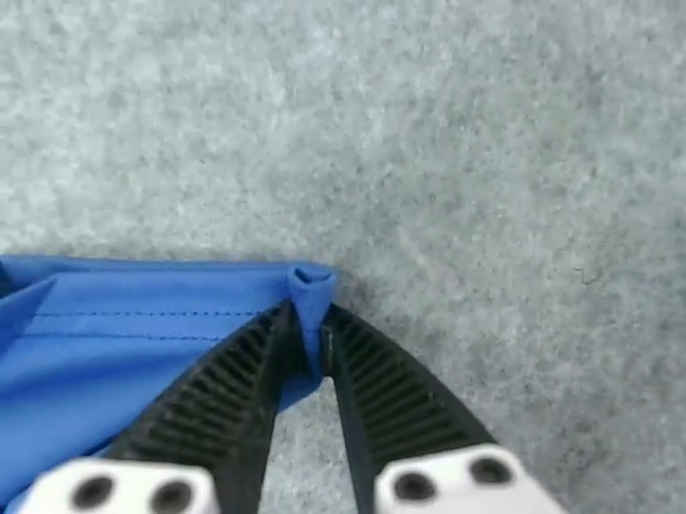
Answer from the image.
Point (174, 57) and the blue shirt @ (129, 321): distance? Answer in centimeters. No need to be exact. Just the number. 6
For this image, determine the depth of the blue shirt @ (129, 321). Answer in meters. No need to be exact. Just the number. 0.12
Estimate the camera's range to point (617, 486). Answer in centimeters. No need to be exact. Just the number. 14
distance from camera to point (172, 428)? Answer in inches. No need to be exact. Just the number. 3
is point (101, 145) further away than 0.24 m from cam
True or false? False.
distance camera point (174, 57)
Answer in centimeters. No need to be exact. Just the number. 11
